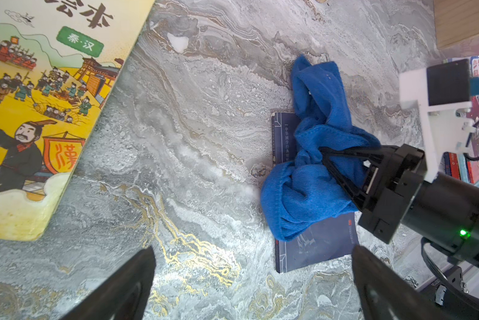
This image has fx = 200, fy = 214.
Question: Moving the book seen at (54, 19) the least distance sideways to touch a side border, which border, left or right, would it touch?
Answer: Left.

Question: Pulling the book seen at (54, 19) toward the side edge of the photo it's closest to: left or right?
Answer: Left.

